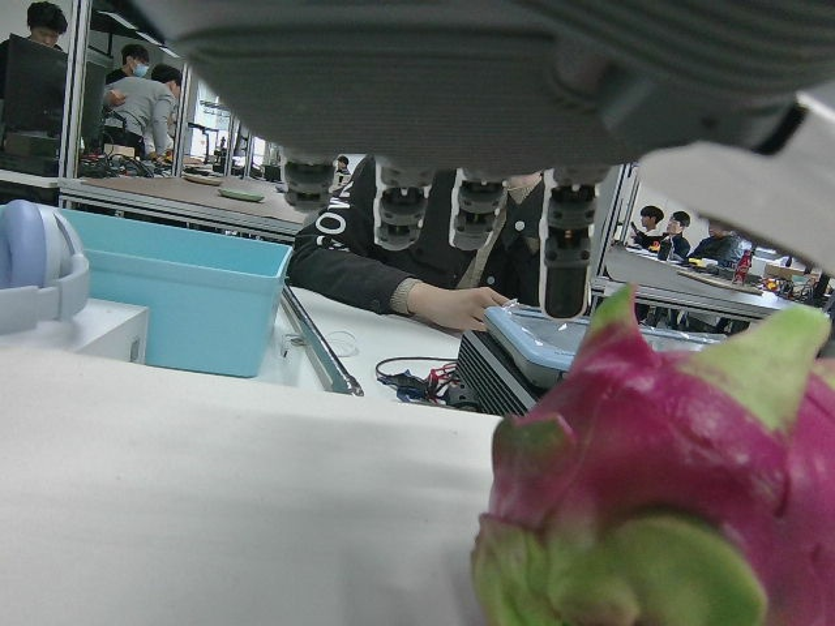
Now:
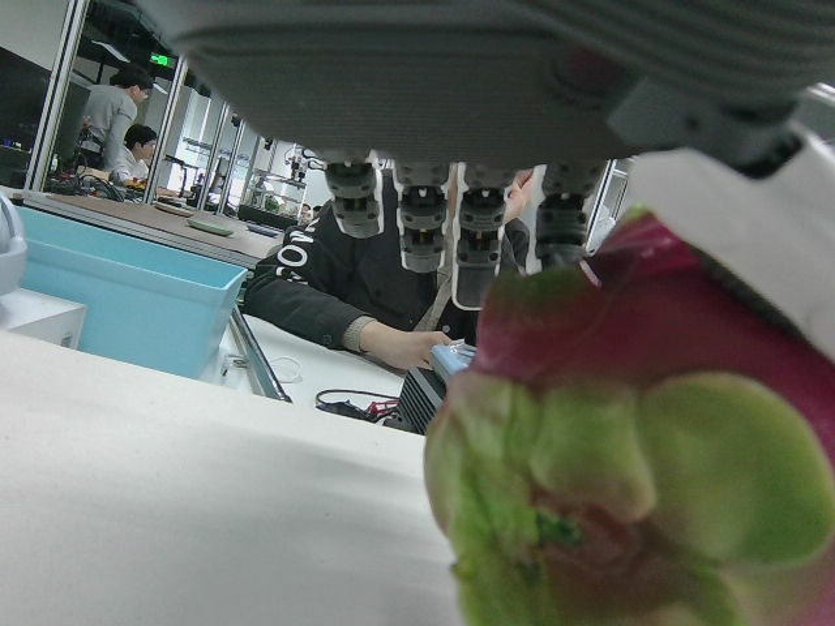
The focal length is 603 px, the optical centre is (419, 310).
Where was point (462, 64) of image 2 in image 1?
on the gripper
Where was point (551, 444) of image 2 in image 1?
moved
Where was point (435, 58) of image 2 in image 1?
on the gripper
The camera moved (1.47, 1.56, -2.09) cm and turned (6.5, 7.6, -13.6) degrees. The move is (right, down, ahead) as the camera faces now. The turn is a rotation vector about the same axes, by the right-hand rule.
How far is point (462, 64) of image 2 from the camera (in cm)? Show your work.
In image 1: it moves with the camera, so can't triangulate
Estimated depth ≈ 7.4 cm
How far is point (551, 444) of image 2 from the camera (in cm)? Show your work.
In image 1: it moved, so can't triangulate
Estimated depth ≈ 8.3 cm
